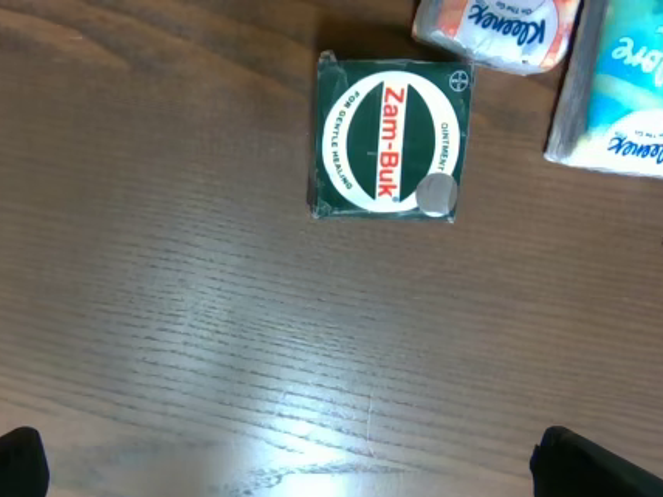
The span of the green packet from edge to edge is 2.3 in.
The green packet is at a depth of 7.9 in.
